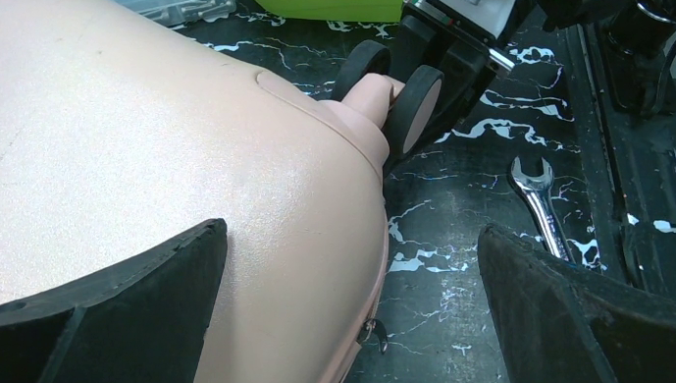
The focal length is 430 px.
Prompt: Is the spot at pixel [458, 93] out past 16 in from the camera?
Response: no

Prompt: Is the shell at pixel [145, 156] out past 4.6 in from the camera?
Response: yes

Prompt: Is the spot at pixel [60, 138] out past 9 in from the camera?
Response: no

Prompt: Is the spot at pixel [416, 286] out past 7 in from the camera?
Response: yes

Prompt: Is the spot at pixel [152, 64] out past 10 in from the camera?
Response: no

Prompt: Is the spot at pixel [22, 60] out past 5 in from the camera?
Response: yes

